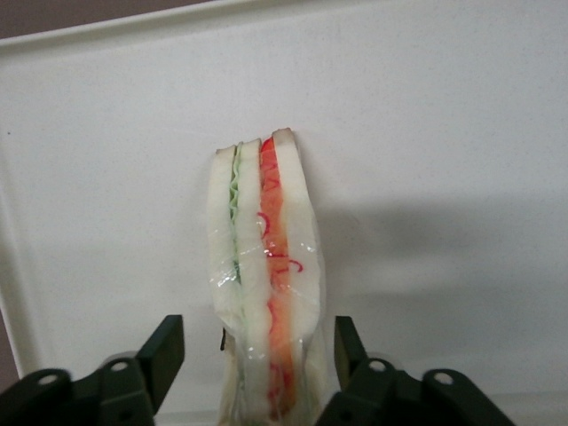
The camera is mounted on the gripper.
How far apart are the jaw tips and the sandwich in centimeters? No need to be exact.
roughly 3 cm
